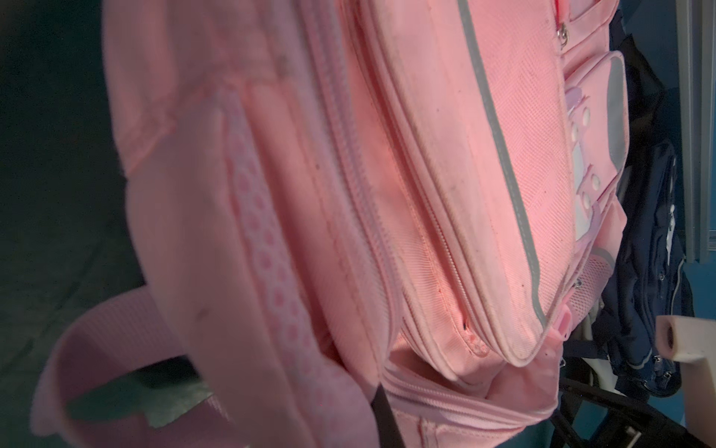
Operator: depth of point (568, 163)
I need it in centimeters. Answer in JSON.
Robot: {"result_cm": 14.8}
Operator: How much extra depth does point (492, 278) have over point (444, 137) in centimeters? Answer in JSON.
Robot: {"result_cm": 2.4}
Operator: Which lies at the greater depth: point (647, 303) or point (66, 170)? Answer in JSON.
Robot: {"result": "point (647, 303)"}
